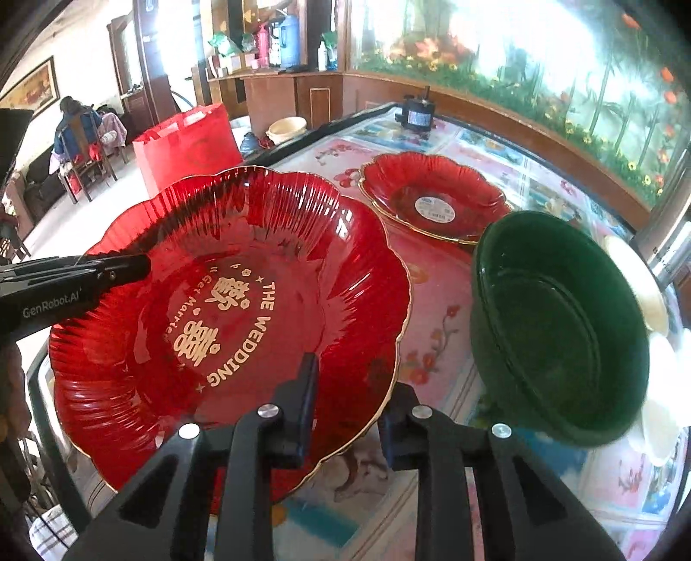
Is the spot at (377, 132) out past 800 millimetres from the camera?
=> No.
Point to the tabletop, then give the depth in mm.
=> (436, 302), 200 millimetres
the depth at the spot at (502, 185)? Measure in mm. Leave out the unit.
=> 314
